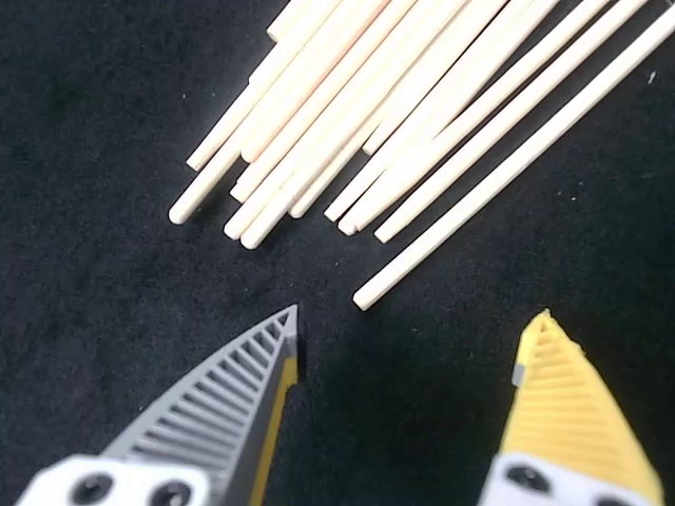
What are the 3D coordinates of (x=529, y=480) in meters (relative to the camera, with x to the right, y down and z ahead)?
(0.031, 0.036, 0.073)

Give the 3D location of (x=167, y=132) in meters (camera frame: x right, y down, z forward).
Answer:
(-0.056, -0.040, 0.169)

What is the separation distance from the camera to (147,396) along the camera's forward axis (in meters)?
0.155

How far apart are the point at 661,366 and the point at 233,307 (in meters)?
0.124

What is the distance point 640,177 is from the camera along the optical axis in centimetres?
13.9

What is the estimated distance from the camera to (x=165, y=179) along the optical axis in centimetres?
16.6

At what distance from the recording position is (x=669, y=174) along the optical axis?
138 mm

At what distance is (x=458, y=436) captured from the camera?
0.136 m

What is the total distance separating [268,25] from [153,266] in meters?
0.092

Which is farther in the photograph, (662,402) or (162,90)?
(162,90)

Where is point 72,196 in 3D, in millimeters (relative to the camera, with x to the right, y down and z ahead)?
(-91, -18, 172)

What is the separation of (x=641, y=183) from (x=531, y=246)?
3.6cm

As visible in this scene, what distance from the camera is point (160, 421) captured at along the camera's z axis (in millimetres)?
91

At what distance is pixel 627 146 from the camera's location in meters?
0.141

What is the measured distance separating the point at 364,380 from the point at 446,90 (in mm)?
92

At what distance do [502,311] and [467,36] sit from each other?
85mm

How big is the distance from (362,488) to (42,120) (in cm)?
17.0

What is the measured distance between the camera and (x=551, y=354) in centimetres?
11.2

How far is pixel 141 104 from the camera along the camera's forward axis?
0.173 metres
